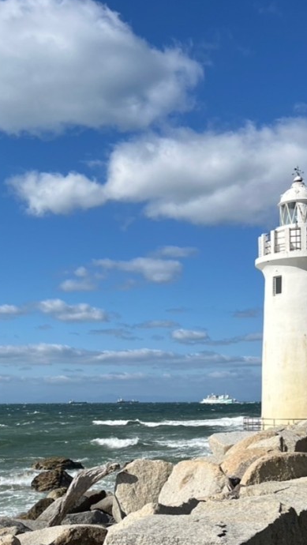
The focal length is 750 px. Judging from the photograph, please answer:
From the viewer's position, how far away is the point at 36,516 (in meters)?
13.0

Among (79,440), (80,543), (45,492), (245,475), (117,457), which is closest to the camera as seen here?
(80,543)

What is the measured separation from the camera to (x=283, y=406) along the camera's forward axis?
2009cm

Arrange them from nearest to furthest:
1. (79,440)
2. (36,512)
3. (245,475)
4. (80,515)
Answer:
(245,475), (80,515), (36,512), (79,440)

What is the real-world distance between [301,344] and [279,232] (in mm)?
3246

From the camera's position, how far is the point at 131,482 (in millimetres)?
9886

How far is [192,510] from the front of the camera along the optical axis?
555 cm

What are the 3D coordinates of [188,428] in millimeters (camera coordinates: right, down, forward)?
(2344, 10468, 49590)

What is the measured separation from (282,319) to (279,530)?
53.7 ft

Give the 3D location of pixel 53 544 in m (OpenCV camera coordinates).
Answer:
(-0.87, 2.35, 6.27)

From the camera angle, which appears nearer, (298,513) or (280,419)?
(298,513)

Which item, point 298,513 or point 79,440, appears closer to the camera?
point 298,513

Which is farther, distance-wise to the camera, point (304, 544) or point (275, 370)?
point (275, 370)

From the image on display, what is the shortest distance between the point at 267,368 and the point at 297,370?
99cm

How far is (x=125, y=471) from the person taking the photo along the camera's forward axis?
397 inches

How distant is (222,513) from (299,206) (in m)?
17.2

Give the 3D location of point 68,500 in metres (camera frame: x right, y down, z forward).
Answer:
(-1.22, 3.26, 10.44)

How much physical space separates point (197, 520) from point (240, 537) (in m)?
0.60

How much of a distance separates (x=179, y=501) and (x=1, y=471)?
1860cm

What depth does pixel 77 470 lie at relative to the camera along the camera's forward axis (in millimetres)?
27503

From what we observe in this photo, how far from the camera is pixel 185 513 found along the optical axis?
20.4ft

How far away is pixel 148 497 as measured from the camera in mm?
9747

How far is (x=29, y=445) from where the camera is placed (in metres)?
37.3
